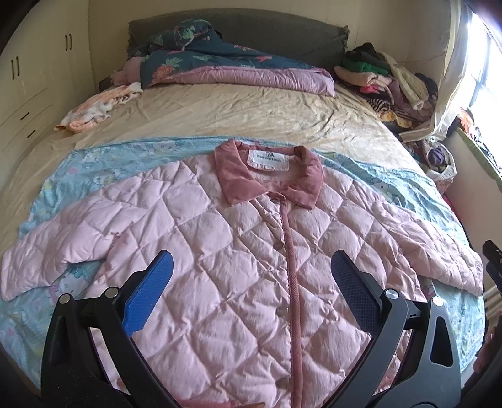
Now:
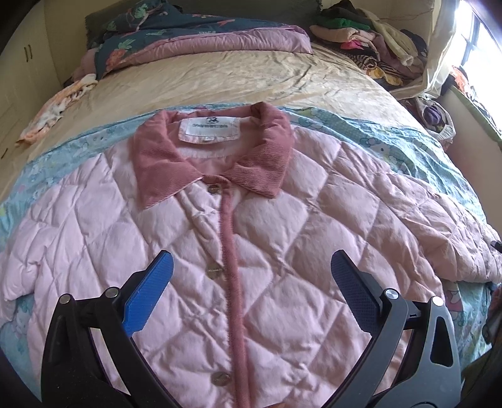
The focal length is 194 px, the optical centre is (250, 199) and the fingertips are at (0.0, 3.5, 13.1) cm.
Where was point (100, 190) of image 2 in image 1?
[188, 188]
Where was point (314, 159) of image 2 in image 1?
[335, 189]
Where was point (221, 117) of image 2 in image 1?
[276, 153]
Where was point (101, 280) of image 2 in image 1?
[194, 249]
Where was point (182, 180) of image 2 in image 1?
[256, 192]
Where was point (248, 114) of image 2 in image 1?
[293, 153]
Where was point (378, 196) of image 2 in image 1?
[373, 215]
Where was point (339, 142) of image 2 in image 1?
[352, 179]
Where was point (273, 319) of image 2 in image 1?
[312, 274]
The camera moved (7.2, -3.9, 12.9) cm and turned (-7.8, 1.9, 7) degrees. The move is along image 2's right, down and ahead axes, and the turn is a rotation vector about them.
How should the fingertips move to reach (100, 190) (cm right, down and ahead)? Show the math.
In image 1: (188, 188)
Lens distortion: too large to triangulate
Estimated depth ~ 19.9 cm
Right of the camera ~ -19.9 cm
Down from the camera ~ -1.2 cm
Offset = (right, down, depth) - fingertips = (-19.9, -1.2, 19.9) - (0.0, 3.5, 13.1) = (-19.9, -4.7, 6.8) cm
Would closing now pinch that exact spot? no
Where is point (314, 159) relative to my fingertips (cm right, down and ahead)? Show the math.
In image 1: (335, 189)
Lens distortion: too large to triangulate
Estimated depth ~ 24.2 cm
Right of the camera ~ 8.5 cm
Down from the camera ~ -5.3 cm
Offset = (right, down, depth) - fingertips = (8.5, -5.3, 24.2) - (0.0, 3.5, 13.1) = (8.5, -8.8, 11.1) cm
Would closing now pinch that exact spot? no
